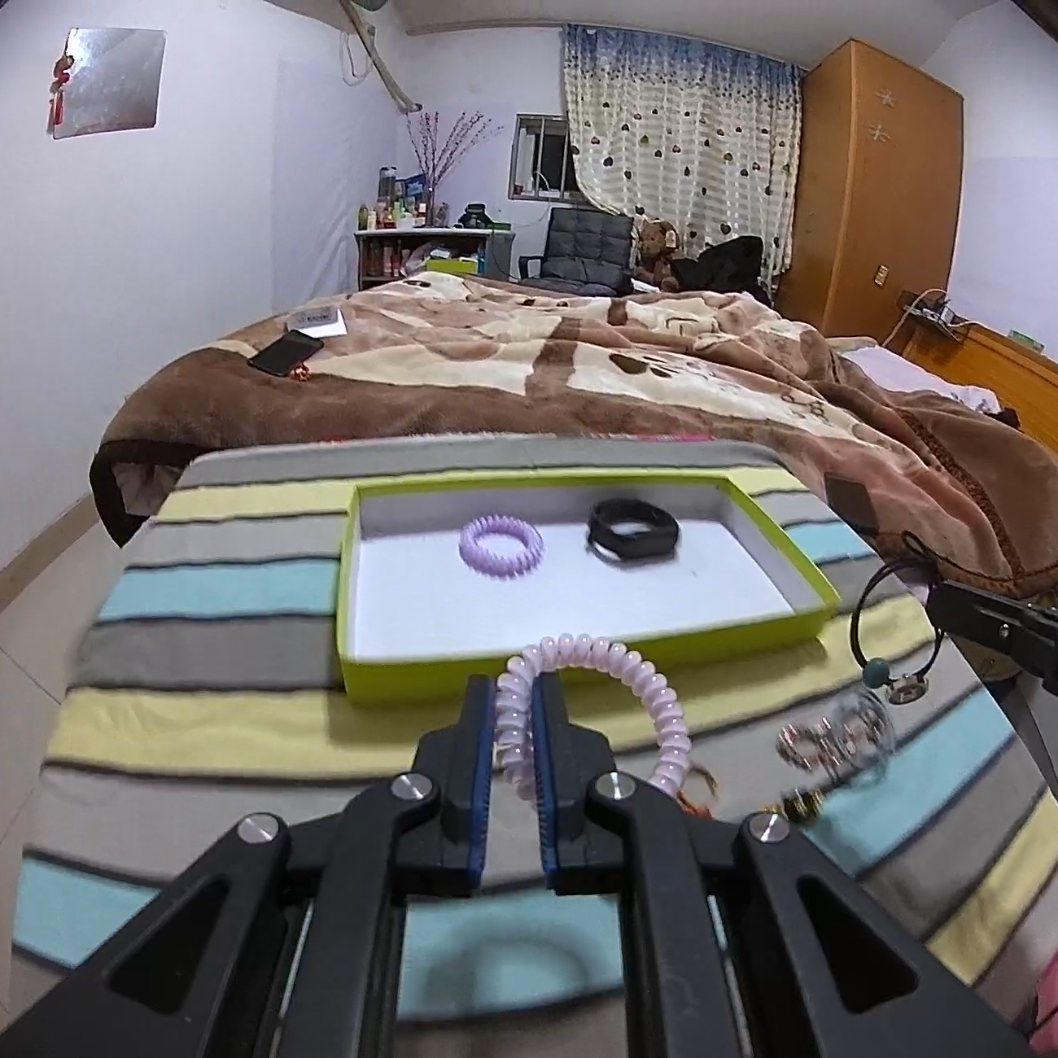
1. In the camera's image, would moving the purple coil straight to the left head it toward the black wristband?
no
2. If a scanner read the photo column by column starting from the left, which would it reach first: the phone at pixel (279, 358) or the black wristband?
the phone
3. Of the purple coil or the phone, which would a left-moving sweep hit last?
the phone
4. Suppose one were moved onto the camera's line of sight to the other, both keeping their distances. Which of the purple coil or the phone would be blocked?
the phone
